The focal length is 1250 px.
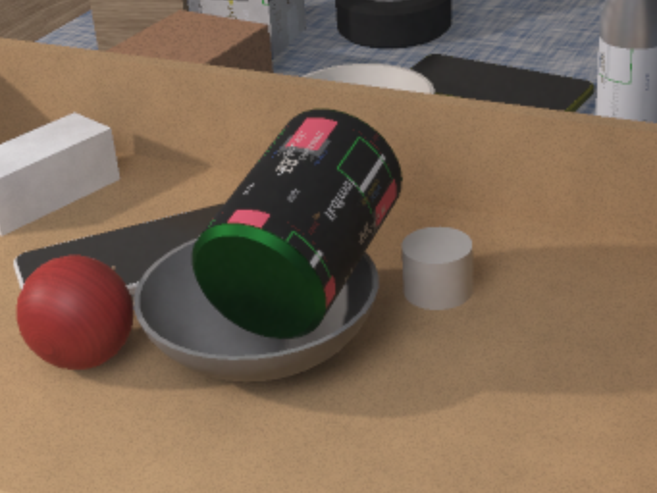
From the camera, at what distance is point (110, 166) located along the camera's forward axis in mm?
848

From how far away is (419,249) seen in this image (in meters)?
0.694

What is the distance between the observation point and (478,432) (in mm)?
604

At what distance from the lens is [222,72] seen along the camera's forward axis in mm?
821

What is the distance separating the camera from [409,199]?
80.3 centimetres

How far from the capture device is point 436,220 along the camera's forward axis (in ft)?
2.556

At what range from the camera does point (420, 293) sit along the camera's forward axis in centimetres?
69.3

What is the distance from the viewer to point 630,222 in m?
0.740
